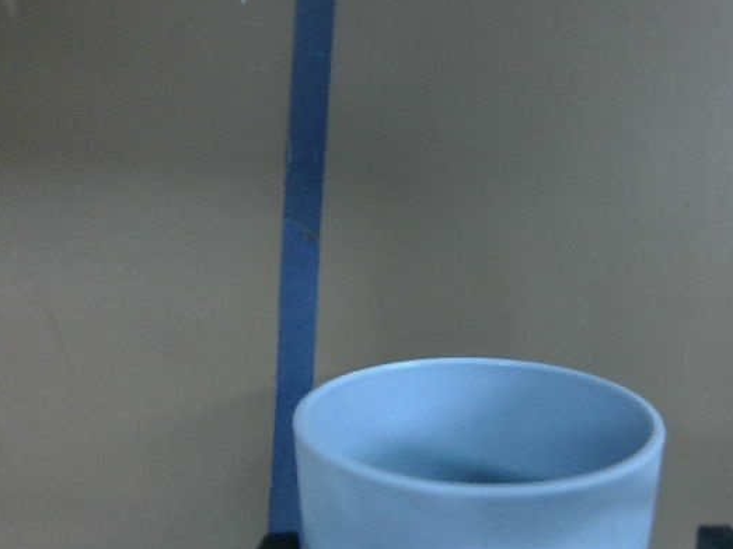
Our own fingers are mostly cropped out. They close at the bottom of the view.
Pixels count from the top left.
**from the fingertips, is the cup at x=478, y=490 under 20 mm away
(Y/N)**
N

